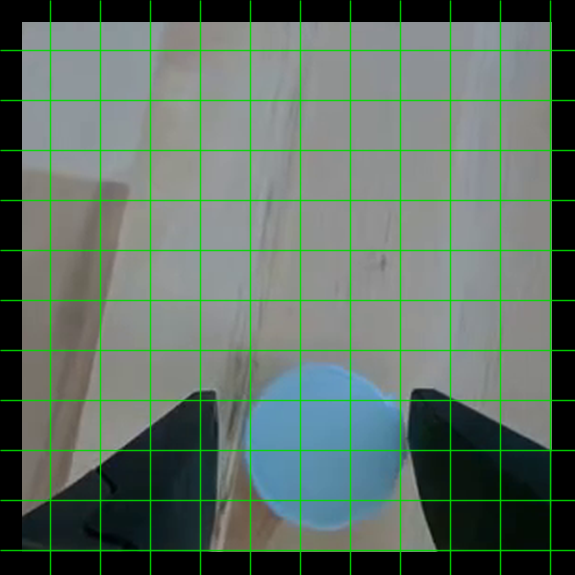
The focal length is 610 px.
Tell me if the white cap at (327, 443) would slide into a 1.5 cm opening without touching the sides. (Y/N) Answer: N
